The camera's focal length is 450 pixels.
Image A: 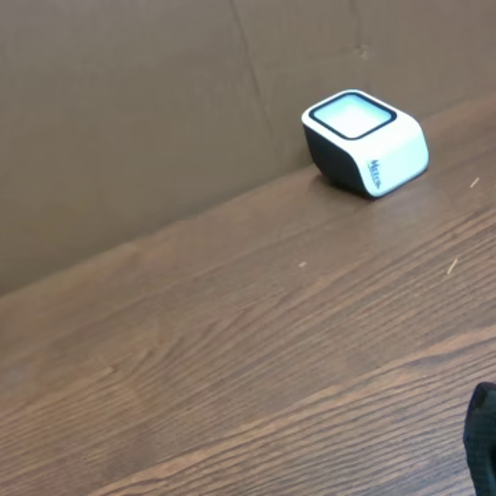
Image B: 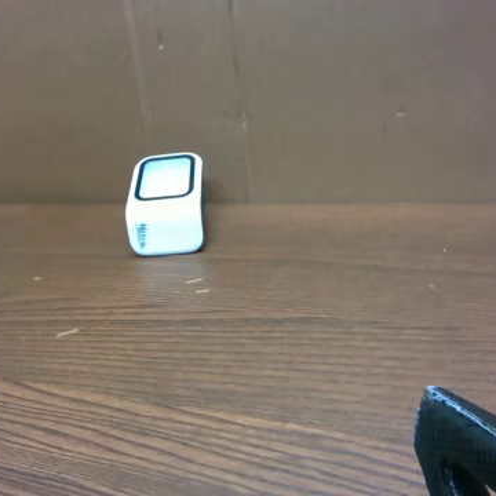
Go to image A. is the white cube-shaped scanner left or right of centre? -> Right.
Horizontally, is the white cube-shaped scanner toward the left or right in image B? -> Left.
